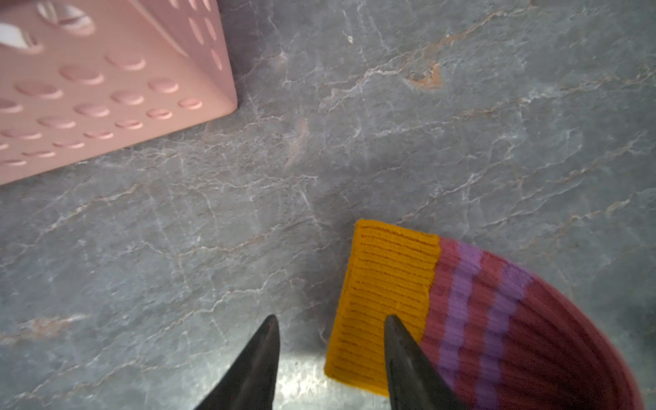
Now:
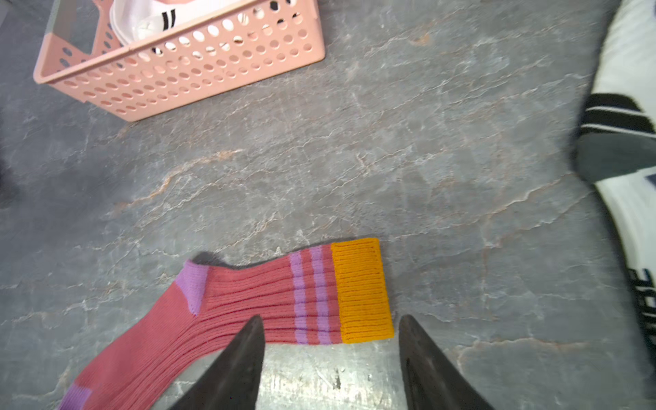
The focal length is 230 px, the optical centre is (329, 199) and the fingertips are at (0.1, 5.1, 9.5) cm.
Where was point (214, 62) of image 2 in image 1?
out of view
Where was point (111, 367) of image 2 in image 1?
out of view
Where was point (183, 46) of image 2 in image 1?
out of view
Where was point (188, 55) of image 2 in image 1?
out of view
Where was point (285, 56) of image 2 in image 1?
[139, 120]
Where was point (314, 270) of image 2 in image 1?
out of view
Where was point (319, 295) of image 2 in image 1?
out of view
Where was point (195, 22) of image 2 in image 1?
out of view
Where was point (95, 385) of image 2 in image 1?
out of view
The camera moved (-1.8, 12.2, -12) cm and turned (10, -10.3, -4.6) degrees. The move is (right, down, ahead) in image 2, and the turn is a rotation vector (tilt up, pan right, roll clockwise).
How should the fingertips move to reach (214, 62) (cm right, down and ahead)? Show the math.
Same point in image 1: out of view, so can't triangulate
Depth by eye ≈ 23.4 cm
Right of the camera ≈ -11.7 cm
Down from the camera ≈ -13.0 cm
From the fingertips = (right, down, depth) - fingertips = (-11.7, -13.0, 23.4) - (0.1, 5.1, 9.5) = (-11.8, -18.1, 13.9) cm
Between the fingers? no
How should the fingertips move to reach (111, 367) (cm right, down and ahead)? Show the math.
Same point in image 1: out of view, so can't triangulate
Depth by eye ≈ 21.3 cm
Right of the camera ≈ -20.2 cm
Down from the camera ≈ 14.6 cm
From the fingertips = (right, down, depth) - fingertips = (-20.2, 14.6, 21.3) - (0.1, 5.1, 9.5) = (-20.3, 9.5, 11.8) cm
Between the fingers? no
